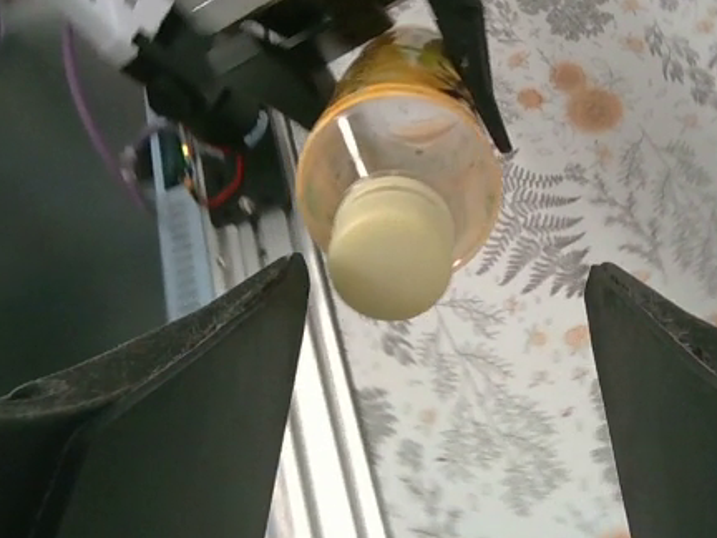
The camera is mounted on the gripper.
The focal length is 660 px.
A gripper closing on the pale cream cap needs an opening of about 3.0 cm.
Seen from the camera, the pale cream cap lies at a depth of 15.3 cm.
